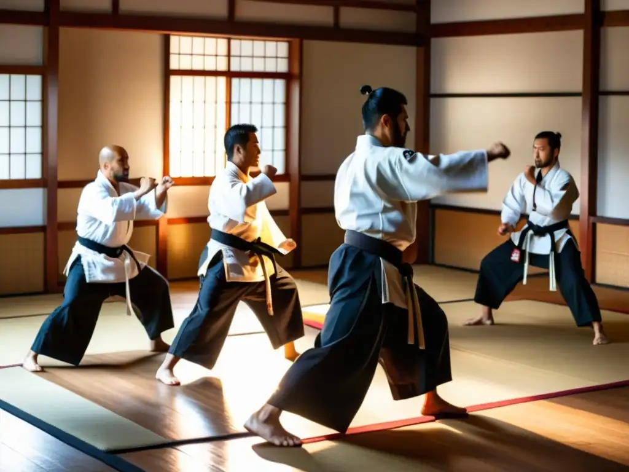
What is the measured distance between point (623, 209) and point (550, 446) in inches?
166

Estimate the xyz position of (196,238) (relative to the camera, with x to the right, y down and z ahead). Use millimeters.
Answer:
(-924, 17, 8281)

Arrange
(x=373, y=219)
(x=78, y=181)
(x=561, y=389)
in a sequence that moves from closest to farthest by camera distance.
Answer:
(x=373, y=219) < (x=561, y=389) < (x=78, y=181)

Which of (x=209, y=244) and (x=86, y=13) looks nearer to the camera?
(x=209, y=244)

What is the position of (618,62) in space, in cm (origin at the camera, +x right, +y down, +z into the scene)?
(222, -126, 773)

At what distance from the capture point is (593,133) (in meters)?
7.88

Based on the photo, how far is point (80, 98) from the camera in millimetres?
7570

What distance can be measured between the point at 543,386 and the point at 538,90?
13.2 feet

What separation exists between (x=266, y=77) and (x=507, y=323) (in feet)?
10.4

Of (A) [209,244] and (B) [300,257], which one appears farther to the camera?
(B) [300,257]

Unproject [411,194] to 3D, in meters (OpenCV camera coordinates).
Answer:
(0.34, -0.15, 3.74)

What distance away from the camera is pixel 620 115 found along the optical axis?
776 cm

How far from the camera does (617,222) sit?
25.5 feet

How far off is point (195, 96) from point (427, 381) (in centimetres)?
463

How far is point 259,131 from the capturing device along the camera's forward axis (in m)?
8.59

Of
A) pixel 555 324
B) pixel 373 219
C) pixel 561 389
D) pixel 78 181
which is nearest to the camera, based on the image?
pixel 373 219

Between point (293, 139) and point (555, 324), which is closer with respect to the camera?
point (555, 324)

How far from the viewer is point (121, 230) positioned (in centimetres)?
525

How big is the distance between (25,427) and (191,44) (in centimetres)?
459

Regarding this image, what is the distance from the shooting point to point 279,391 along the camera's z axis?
150 inches

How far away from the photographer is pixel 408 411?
14.3 ft

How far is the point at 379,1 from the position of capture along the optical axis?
8.95 meters

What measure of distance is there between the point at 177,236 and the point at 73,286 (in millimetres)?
3027
